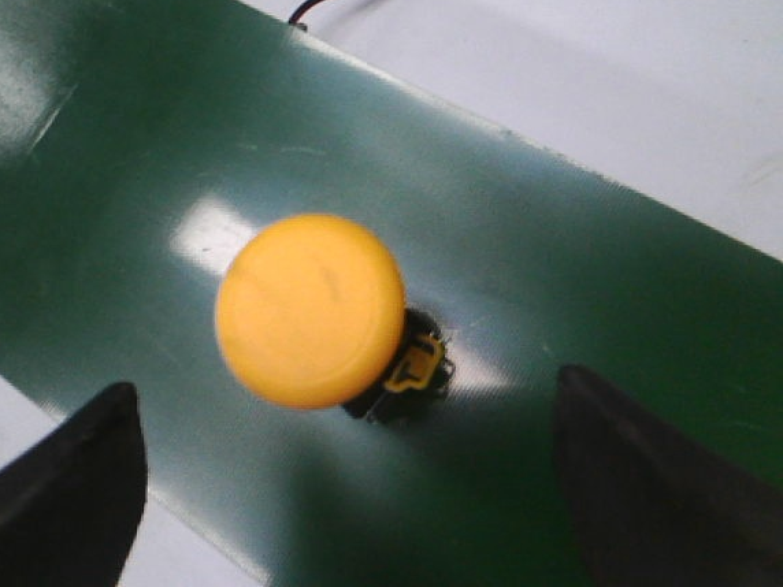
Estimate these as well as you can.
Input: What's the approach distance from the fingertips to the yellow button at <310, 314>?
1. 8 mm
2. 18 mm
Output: 2. 18 mm
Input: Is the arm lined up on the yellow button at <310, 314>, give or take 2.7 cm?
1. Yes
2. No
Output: 1. Yes
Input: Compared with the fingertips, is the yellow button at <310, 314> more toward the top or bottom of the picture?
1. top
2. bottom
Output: 1. top
